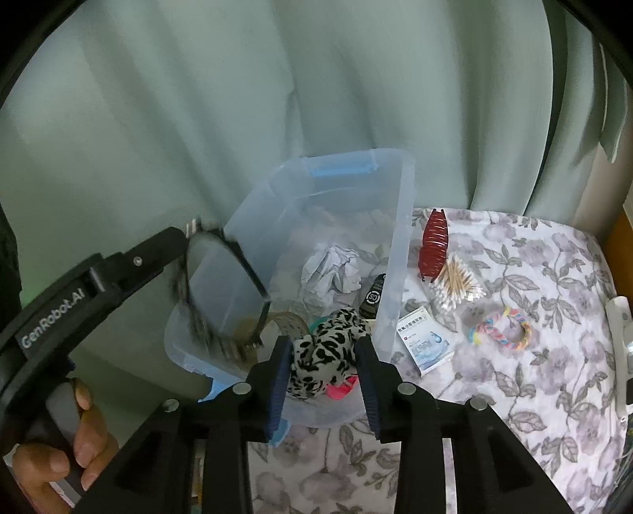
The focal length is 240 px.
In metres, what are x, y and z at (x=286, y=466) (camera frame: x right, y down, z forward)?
(-0.043, 0.234, 0.231)

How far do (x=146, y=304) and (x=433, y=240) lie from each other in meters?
0.44

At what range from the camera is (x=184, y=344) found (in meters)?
0.21

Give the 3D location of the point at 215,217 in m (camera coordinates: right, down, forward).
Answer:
(-0.189, -0.108, 0.398)

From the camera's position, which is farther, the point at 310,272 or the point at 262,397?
the point at 310,272

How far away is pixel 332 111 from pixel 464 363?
377 mm

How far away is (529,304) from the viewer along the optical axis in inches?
9.68

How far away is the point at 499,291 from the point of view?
0.28m

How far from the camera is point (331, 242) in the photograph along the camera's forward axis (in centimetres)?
43.5

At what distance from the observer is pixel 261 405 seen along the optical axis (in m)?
0.07

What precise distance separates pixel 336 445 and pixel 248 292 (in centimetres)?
22.1

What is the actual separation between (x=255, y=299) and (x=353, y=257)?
17.4cm

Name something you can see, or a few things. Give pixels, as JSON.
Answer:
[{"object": "floral bedspread", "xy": [534, 356]}]

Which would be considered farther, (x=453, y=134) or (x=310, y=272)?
(x=310, y=272)

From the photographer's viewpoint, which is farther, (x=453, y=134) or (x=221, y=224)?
(x=221, y=224)

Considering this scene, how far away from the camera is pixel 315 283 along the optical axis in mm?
391

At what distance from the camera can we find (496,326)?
0.25 metres

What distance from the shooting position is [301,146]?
0.37 m
